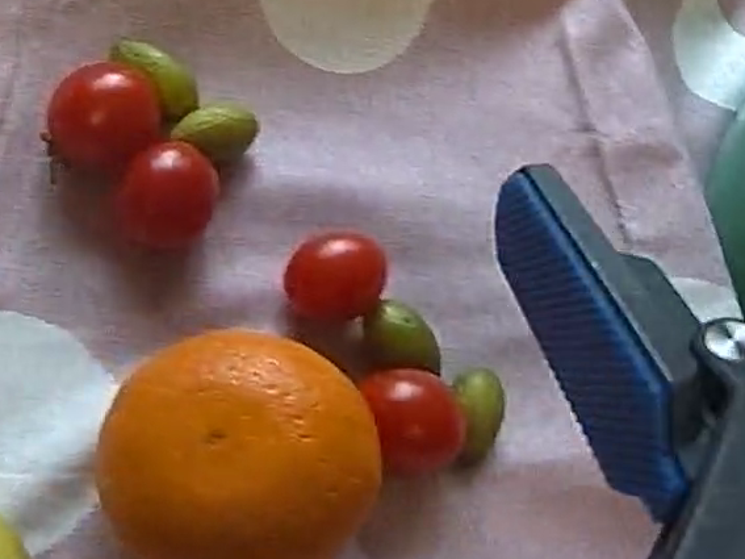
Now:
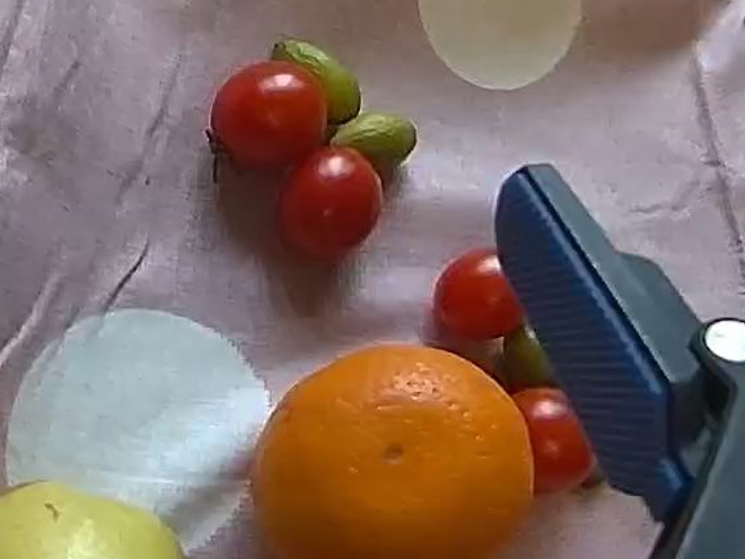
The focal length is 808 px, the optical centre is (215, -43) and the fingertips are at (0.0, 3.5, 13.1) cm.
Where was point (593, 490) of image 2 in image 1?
[473, 469]
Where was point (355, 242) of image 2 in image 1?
[194, 233]
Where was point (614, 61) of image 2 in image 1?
[473, 35]
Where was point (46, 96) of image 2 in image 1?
out of view
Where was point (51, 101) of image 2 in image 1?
out of view
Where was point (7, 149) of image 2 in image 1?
out of view
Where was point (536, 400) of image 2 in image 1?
[395, 381]
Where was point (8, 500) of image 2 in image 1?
out of view
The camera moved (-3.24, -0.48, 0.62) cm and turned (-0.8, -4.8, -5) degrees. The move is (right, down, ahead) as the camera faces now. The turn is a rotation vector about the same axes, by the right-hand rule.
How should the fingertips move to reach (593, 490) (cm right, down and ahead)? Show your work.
Same point in image 1: (473, 469)
Lens distortion: too large to triangulate
Depth by eye ≈ 17.4 cm
Right of the camera ≈ 10.8 cm
Down from the camera ≈ 15.2 cm
From the fingertips = (right, down, depth) - fingertips = (10.8, 15.2, 17.4) - (0.0, 3.5, 13.1) = (10.8, 11.7, 4.3) cm
Would closing now pinch that exact spot? no
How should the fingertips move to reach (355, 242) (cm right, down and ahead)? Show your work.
Same point in image 1: (194, 233)
Lens distortion: too large to triangulate
Depth by eye ≈ 20.6 cm
Right of the camera ≈ 3.8 cm
Down from the camera ≈ 7.7 cm
From the fingertips = (right, down, depth) - fingertips = (3.8, 7.7, 20.6) - (0.0, 3.5, 13.1) = (3.8, 4.2, 7.5) cm
Would closing now pinch that exact spot? no
